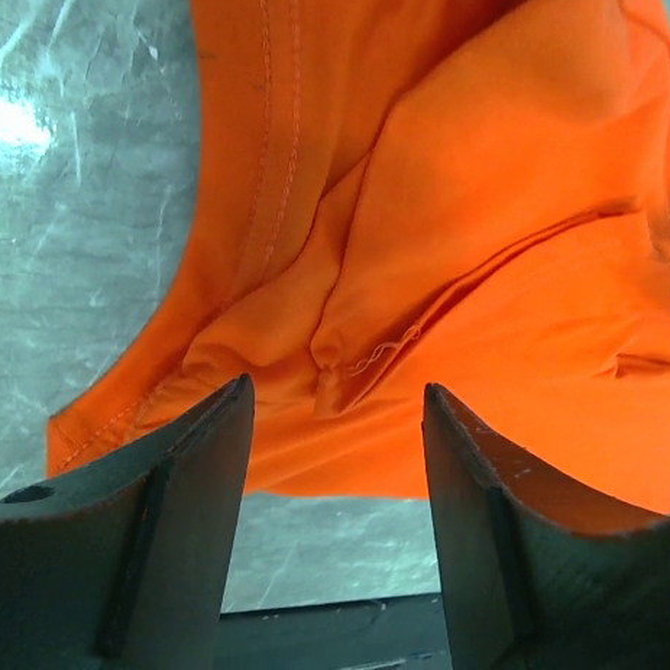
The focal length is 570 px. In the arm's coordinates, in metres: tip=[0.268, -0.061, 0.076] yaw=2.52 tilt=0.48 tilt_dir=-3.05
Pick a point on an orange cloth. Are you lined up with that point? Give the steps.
Orange cloth: at (472, 178)
Where the gripper would land: (288, 301)
Error right in the picture ≈ 0.067 m
Error up in the picture ≈ 0.033 m
Picture right, in the arm's axes = (cos(yaw), sin(yaw)) = (cos(2.52), sin(2.52)) = (-0.813, 0.582)
Picture up, in the arm's axes = (-sin(yaw), cos(yaw)) = (-0.582, -0.813)
Move = error right * picture right + error up * picture up = 0.067 * (-0.813, 0.582) + 0.033 * (-0.582, -0.813) = (-0.074, 0.012) m
Goal = tip + move = (0.268, -0.061) + (-0.074, 0.012) = (0.194, -0.049) m
Length of the move = sqrt((-0.074)^2 + 0.012^2) = 0.075 m
Lined up (within 0.02 m)? 0.075 >= 0.02, so no
